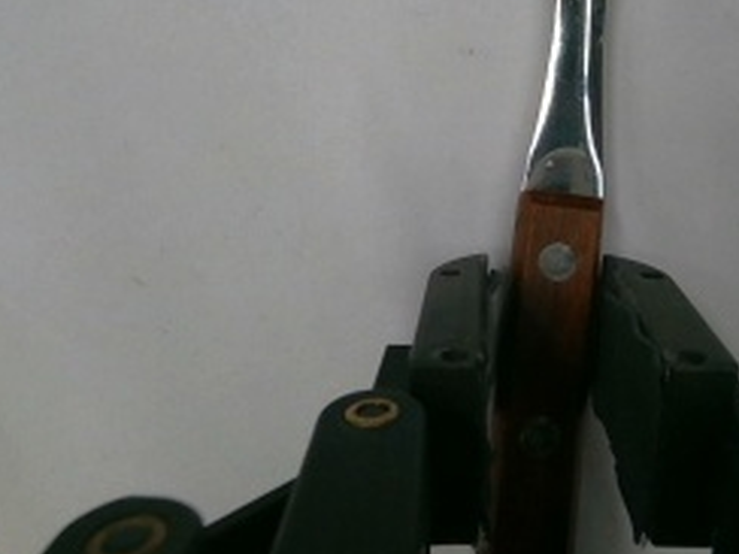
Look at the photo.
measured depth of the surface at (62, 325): 11.7 cm
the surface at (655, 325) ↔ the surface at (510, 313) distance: 2.2 cm
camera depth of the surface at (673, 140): 9.9 cm
